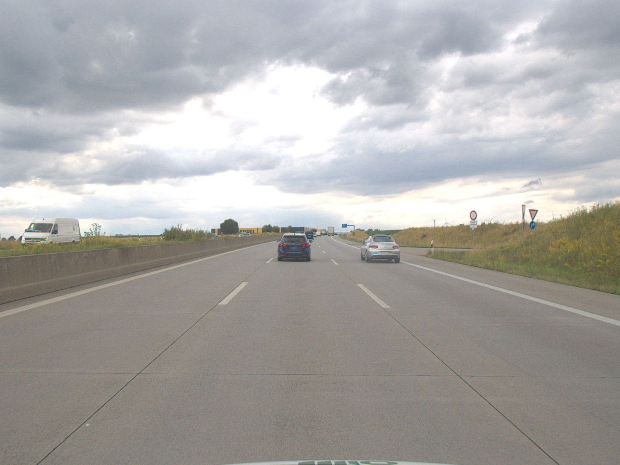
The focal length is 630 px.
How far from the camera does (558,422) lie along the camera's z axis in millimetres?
5168

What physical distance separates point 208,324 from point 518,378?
5.43m

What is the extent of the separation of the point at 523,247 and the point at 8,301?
1154 inches

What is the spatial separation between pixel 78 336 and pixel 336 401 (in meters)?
4.93

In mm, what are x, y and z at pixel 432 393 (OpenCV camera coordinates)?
(1190, 1491, 6089)

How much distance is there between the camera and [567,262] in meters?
28.1

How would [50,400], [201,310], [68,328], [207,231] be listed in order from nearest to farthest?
[50,400] < [68,328] < [201,310] < [207,231]

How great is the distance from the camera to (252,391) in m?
6.13

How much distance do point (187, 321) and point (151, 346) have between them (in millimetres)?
2452

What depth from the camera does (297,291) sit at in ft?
54.1

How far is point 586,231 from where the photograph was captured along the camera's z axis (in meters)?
31.9

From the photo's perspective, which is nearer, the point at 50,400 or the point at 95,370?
the point at 50,400

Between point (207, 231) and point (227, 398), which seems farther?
point (207, 231)

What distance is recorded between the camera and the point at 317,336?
9.32m

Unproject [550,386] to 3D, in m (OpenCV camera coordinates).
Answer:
(2.47, 1.52, 6.43)

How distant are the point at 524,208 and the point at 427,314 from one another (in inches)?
1619

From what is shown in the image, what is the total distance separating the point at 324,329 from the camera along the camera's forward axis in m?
10.1

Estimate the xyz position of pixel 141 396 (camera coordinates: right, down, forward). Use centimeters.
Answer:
(-159, 147, 591)

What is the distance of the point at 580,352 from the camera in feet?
27.1

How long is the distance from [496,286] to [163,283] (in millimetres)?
9920

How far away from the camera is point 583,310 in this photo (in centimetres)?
1294

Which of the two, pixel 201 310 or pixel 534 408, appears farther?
pixel 201 310

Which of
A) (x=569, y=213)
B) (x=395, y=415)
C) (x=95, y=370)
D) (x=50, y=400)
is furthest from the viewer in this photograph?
(x=569, y=213)
